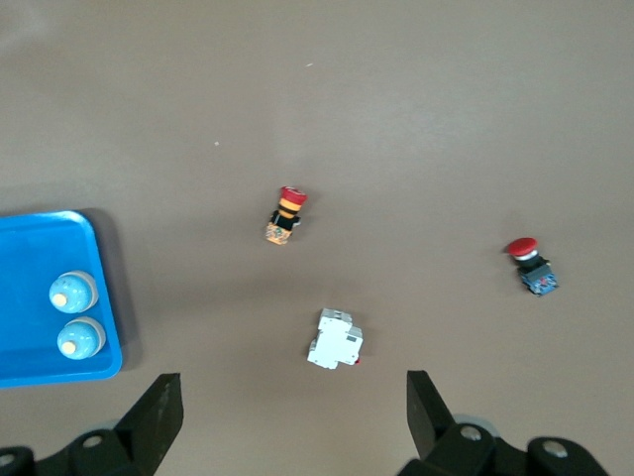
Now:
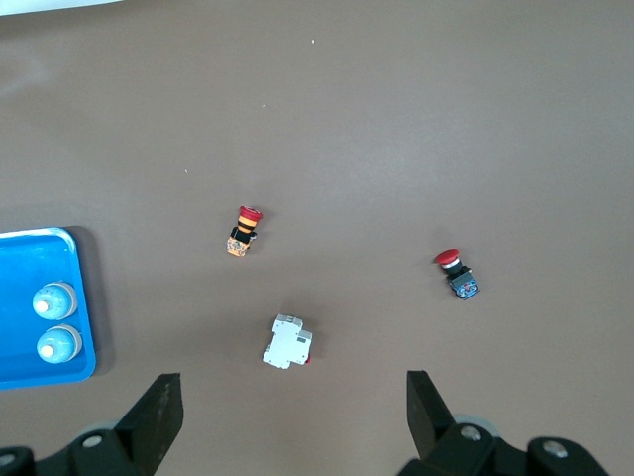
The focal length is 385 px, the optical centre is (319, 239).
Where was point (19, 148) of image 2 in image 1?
[20, 116]
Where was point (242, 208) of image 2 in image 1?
[283, 189]
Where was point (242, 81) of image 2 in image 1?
[283, 34]
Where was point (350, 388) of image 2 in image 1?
[401, 387]
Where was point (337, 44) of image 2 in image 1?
out of view
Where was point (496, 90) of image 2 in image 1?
[598, 44]
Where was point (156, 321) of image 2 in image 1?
[186, 314]
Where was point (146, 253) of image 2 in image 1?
[172, 239]
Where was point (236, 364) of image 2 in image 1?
[275, 361]
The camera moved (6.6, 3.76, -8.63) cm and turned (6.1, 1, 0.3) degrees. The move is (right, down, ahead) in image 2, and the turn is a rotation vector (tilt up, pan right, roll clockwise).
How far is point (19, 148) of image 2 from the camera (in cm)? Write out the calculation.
In image 1: (20, 116)
Lens distortion: small
Without the rotation = (20, 116) rotated by (-6.1, -1, -0.3) degrees = (17, 160)
Parallax in y = 160 - 148 = 12 px
Pixels from centre = 160 - 239 = -79 px
Depth = (focal length * move down - pixels from centre * move ahead) / parallax = (385 * 3.76 - (-79) * (-8.63)) / 12 = (1447.6 - 681.77) / 12 = 765.83 / 12 = 63.8 cm
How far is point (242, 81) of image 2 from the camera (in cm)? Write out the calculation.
In image 1: (283, 34)
Lens distortion: small
Without the rotation = (283, 34) rotated by (-6.1, -1, -0.3) degrees = (277, 84)
Parallax in x = 277 - 242 = 35 px
Pixels from centre = 277 - 319 = -42 px
Depth = (focal length * move right - pixels from centre * move ahead) / parallax = (385 * 6.6 - (-42) * (-8.63)) / 35 = (2541 - 362.46) / 35 = 2178.54 / 35 = 62.2 cm
